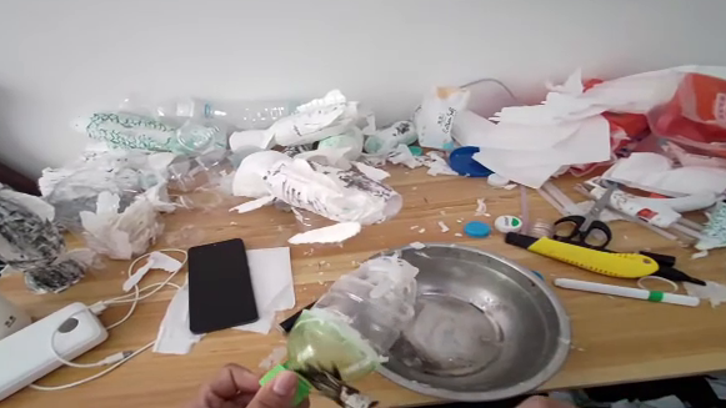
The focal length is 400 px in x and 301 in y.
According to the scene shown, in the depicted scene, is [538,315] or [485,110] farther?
[485,110]

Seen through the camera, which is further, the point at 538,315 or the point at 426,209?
the point at 426,209

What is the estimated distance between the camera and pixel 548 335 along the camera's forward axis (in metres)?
0.360

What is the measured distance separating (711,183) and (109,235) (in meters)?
0.765

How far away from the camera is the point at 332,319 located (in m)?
0.250

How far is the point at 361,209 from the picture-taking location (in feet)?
1.243

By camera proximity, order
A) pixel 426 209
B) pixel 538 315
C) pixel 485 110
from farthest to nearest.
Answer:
1. pixel 485 110
2. pixel 426 209
3. pixel 538 315

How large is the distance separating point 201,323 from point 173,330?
32mm

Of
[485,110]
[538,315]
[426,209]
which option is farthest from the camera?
[485,110]

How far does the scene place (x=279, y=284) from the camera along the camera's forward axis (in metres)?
0.462

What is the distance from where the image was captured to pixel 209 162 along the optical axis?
0.652 meters

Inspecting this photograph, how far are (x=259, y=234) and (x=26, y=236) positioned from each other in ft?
0.866

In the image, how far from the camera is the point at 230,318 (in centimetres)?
42.1

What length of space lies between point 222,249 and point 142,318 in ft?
0.464

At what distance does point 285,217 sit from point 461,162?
1.005 ft

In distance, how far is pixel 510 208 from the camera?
57.4 cm

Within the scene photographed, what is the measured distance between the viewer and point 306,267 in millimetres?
489

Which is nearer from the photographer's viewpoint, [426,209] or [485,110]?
[426,209]

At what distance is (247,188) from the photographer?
0.480 metres

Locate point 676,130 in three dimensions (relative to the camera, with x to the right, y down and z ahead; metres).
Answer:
(0.429, -0.135, 0.608)

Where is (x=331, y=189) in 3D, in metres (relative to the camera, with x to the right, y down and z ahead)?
(-0.031, -0.018, 0.378)

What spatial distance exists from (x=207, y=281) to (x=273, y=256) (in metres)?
0.089

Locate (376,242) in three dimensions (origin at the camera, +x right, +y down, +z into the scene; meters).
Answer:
(0.016, 0.068, 0.528)
